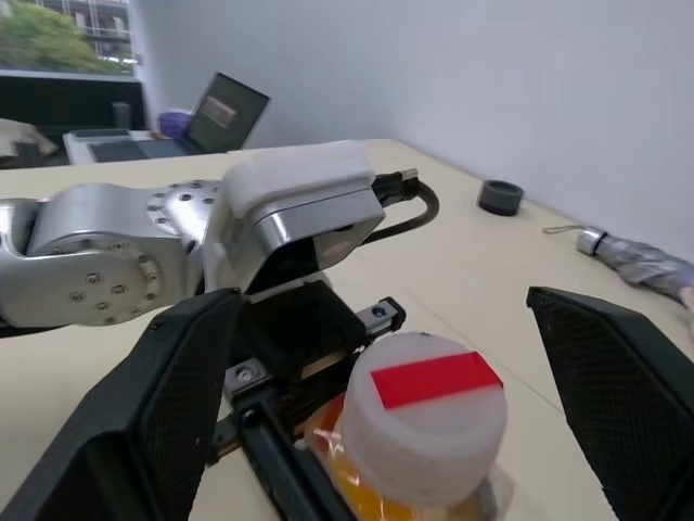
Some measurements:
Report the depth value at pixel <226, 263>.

approx. 14.5 cm

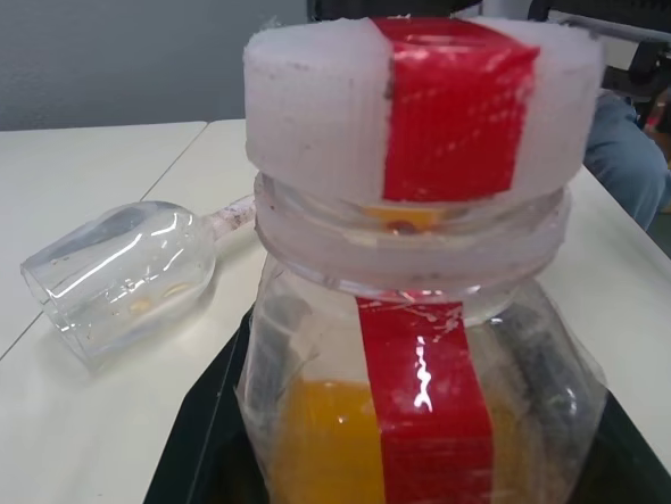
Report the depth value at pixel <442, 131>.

approx. 6.3 cm

